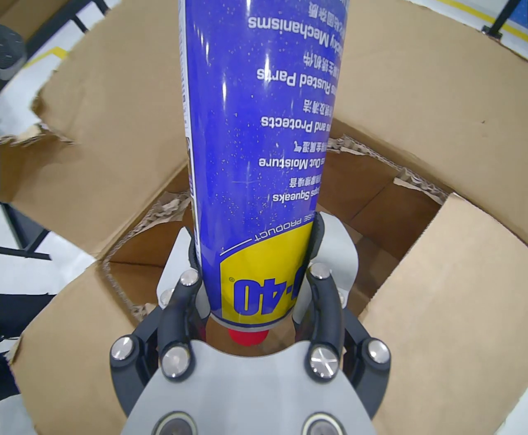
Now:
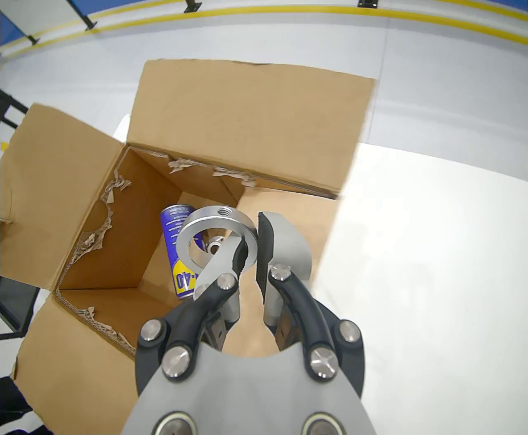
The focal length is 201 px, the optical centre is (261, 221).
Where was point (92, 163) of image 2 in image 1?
hidden
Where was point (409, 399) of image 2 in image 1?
out of view
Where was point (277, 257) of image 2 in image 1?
moved
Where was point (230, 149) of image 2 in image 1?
[451, 159]
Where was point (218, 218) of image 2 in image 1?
moved
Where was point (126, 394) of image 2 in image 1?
out of view
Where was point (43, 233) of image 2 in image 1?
[111, 175]
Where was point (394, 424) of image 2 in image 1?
out of view
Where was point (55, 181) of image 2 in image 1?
[153, 102]
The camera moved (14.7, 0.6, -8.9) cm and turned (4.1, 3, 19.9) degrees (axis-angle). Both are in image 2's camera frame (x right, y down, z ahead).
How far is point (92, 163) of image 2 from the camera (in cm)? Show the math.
In image 1: hidden, so can't triangulate
Estimated depth: about 26.3 cm
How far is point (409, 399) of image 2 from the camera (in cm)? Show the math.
In image 1: out of view, so can't triangulate
Estimated depth: about 27.9 cm
